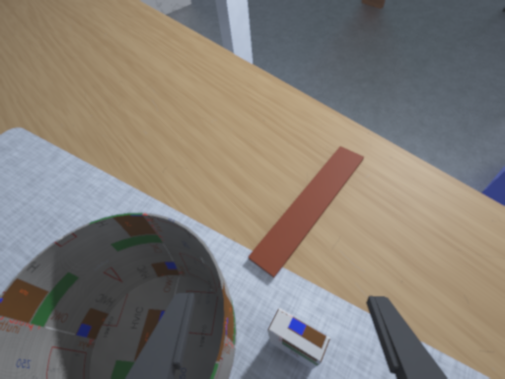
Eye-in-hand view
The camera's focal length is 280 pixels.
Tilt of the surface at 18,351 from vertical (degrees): 2
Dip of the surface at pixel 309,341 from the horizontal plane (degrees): 0
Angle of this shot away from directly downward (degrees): 36
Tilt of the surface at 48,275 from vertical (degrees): 1
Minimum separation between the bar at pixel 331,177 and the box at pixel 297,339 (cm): 3
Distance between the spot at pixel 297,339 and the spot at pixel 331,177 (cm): 16
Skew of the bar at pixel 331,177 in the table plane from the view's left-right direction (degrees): 51
